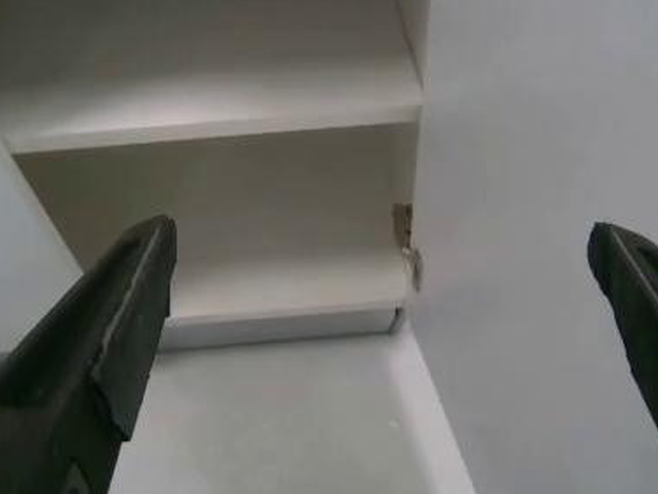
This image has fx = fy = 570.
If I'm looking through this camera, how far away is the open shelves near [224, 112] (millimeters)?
521 millimeters

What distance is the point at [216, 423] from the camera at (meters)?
0.72 meters

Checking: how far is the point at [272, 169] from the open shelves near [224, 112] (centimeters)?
33 centimeters

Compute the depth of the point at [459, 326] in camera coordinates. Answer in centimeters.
53 centimeters

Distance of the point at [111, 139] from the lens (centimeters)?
52 centimeters

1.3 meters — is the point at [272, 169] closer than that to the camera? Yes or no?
yes

